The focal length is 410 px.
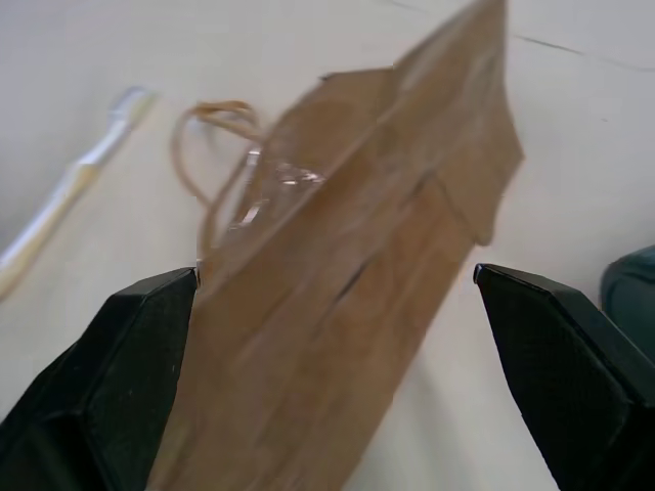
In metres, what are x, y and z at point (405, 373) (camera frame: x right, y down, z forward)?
(0.036, 0.056, 0.172)

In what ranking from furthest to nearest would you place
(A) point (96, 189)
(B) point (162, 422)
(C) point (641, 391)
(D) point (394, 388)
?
(A) point (96, 189) → (D) point (394, 388) → (B) point (162, 422) → (C) point (641, 391)

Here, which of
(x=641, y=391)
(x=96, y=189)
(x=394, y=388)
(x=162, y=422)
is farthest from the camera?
(x=96, y=189)

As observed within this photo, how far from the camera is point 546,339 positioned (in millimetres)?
73

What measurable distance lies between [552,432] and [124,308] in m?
0.08

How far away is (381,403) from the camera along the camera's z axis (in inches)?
6.48

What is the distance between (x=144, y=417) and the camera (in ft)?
0.23

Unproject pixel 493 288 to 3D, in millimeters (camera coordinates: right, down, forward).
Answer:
(42, 11, 96)

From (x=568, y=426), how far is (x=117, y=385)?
74mm

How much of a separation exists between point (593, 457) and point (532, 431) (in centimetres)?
1.6

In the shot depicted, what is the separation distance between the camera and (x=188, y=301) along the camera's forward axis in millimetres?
96

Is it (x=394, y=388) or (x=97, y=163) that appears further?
(x=97, y=163)

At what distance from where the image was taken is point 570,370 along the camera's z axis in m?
0.07

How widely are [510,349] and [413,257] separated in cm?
8.7

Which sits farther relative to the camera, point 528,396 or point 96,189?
point 96,189

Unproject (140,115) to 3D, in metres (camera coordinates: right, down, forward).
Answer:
(-0.144, -0.103, 0.321)

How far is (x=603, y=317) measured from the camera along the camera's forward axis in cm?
6.8

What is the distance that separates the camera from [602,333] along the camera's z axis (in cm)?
6.5

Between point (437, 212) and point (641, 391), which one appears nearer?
point (641, 391)

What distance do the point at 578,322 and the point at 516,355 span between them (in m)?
0.02

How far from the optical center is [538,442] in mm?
75

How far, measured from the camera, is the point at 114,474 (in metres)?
0.06

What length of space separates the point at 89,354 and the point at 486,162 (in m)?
0.18
